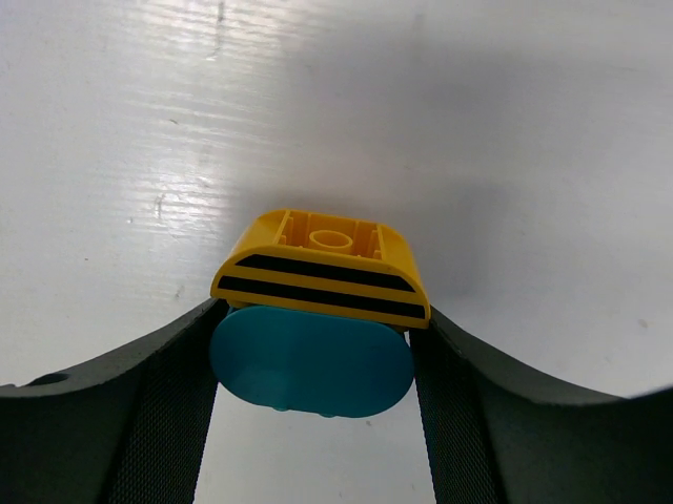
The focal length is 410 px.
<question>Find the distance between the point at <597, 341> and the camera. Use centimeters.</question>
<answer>19.1 cm</answer>
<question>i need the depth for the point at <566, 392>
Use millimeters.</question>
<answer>69 mm</answer>
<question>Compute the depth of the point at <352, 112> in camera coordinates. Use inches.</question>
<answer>5.8 in</answer>
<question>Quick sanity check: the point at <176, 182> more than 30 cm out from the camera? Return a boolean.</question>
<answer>false</answer>
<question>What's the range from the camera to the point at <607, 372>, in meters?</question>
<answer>0.198 m</answer>
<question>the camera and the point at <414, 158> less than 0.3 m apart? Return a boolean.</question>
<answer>true</answer>
